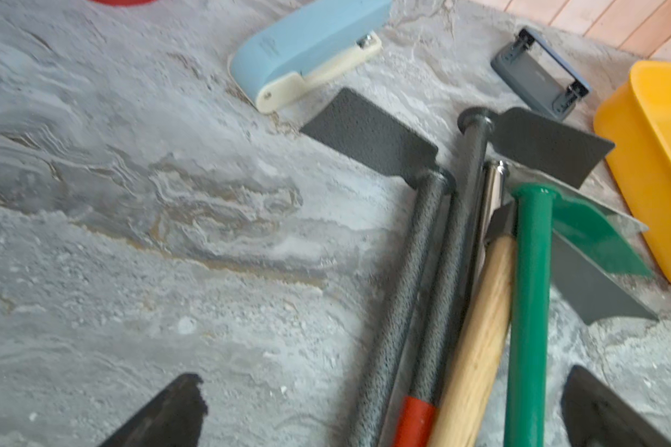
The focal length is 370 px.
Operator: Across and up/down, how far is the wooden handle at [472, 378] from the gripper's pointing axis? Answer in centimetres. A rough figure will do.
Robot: 5 centimeters to the right, then 11 centimeters down.
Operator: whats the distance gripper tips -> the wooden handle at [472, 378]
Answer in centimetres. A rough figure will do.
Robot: 15 centimeters.
